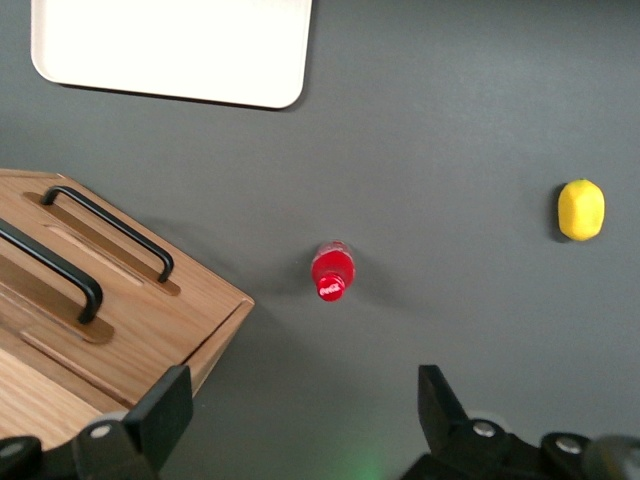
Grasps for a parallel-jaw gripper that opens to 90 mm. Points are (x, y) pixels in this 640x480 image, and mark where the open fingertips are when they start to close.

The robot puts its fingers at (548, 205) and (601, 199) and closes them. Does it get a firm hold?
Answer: Yes

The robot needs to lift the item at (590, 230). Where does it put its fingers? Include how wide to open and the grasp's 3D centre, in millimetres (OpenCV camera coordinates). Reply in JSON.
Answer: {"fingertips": [[564, 240], [588, 178]], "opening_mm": 90, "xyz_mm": [349, -42, 530]}

